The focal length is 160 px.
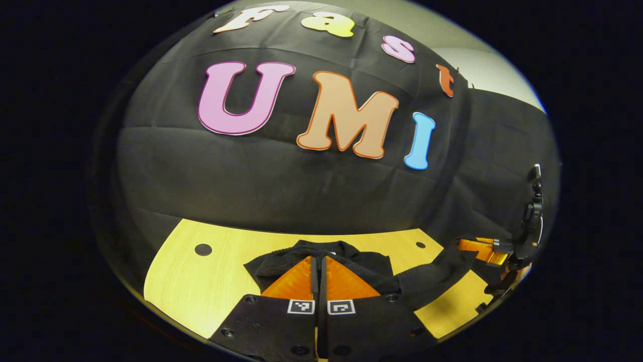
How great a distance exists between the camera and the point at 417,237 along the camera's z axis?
0.68 metres

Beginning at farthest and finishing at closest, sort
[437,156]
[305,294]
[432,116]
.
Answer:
1. [437,156]
2. [432,116]
3. [305,294]

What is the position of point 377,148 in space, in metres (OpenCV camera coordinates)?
(0.202, -0.144, 0.538)

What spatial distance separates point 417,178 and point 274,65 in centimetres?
78.2

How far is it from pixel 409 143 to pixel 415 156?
0.252 feet

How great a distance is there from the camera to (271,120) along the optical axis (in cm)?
41.6

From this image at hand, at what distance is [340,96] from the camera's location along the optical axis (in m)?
0.43

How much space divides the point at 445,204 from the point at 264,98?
1041 mm

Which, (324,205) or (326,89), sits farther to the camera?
(324,205)

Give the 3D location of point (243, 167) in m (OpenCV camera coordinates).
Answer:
(-0.235, -0.053, 0.438)

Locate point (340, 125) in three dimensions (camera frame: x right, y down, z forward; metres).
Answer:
(0.062, -0.206, 0.472)

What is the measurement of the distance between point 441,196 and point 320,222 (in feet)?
2.44

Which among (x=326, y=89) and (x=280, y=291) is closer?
(x=280, y=291)

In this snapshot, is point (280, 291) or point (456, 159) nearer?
point (280, 291)

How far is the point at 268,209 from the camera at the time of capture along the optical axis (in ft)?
1.67

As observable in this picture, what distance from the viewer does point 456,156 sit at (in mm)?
699

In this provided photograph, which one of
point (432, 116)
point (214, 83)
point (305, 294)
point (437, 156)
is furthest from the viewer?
point (437, 156)

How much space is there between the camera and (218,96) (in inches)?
13.55

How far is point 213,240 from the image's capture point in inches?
14.10

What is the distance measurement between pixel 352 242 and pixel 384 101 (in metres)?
0.61

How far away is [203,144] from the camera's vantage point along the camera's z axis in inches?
14.70

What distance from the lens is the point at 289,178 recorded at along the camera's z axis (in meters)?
0.49

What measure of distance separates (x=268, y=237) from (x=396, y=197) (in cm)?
55.8
